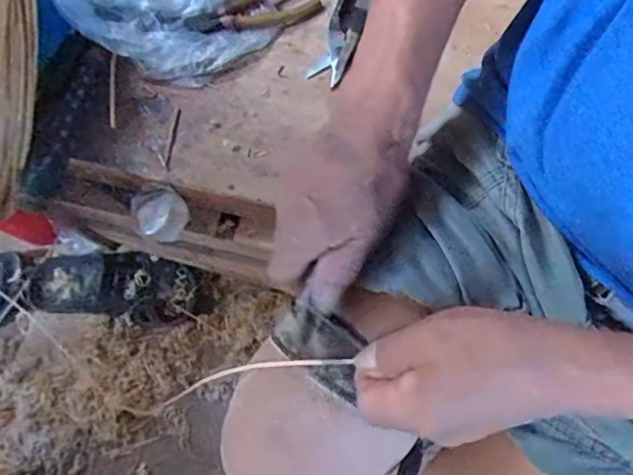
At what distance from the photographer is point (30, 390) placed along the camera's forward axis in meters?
0.786

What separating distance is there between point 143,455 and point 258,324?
0.218 metres

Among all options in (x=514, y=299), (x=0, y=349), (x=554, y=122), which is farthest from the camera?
(x=0, y=349)

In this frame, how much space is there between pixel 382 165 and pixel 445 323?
9.6 centimetres

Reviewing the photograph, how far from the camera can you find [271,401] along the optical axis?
32.8cm

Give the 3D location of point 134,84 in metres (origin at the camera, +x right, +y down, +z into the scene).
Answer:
(-0.192, -0.166, 0.582)

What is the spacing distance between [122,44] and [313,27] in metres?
0.203

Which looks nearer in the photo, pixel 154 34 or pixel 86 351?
pixel 154 34

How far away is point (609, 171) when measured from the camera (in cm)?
24.6

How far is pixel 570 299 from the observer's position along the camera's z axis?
12.19 inches

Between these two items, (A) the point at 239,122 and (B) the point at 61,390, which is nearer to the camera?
(A) the point at 239,122

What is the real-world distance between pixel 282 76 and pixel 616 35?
0.390m

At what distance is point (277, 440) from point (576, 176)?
0.228 metres

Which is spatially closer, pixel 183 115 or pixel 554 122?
pixel 554 122

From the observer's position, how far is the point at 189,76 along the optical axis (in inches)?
22.80

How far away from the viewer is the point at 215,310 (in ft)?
2.614

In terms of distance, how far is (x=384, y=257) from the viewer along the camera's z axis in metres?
0.317

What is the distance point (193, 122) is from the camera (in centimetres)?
56.0

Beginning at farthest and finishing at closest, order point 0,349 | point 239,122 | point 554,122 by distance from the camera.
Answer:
point 0,349, point 239,122, point 554,122

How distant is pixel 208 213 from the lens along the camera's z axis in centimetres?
60.5

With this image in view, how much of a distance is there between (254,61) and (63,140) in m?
0.207

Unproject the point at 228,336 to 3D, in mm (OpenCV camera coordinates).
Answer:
(-116, 135, 771)

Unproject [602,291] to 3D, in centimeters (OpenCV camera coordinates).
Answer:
(18.5, 3.5, 31.9)
